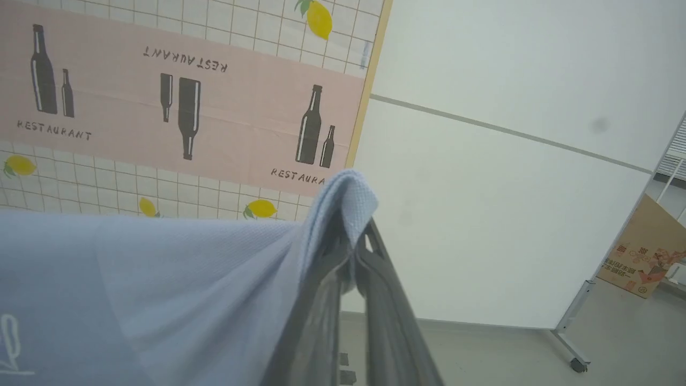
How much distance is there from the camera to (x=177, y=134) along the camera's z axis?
559 mm

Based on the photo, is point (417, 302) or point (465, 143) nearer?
point (465, 143)

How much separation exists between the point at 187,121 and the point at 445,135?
25.89 inches

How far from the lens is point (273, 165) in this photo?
0.60 m

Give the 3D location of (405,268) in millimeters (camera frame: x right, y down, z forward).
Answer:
(220, 266, 923)

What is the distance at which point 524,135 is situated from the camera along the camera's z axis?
0.78m

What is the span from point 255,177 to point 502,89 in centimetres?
69.6

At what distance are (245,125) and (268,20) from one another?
0.21 metres

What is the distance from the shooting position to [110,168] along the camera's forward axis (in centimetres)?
57.5

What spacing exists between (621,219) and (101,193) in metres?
1.60

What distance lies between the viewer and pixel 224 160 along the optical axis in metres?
0.59

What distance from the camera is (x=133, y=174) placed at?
0.58 m

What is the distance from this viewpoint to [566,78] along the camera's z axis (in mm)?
719

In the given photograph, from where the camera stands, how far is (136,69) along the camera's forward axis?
50.8 cm

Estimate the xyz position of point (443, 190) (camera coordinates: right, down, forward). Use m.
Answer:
(0.316, -0.006, 0.827)

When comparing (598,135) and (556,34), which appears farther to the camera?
(598,135)

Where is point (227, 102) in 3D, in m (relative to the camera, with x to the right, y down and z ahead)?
(-0.238, -0.188, 0.544)

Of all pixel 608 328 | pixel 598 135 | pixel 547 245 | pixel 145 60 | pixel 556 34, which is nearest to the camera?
pixel 145 60

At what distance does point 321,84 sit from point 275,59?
10.1 cm

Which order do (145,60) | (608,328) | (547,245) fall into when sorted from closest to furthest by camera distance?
(145,60) < (547,245) < (608,328)

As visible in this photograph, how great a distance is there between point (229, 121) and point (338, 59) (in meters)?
0.26

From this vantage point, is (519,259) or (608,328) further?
(608,328)

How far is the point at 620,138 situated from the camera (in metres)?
0.80
